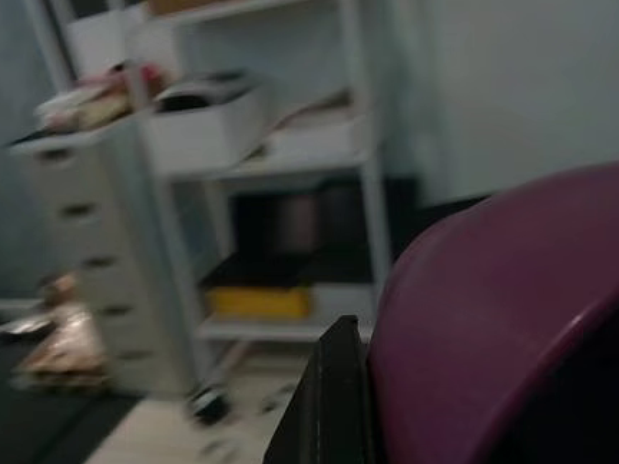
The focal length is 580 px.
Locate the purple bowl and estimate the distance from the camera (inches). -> (565, 350), 2.3 inches
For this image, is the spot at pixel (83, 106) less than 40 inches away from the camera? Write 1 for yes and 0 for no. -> 0
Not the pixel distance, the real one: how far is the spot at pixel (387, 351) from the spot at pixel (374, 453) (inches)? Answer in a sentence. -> distance from the spot at pixel (387, 351) to the spot at pixel (374, 453) is roughly 0.5 inches
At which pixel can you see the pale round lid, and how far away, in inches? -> This photo doesn't show any pale round lid.
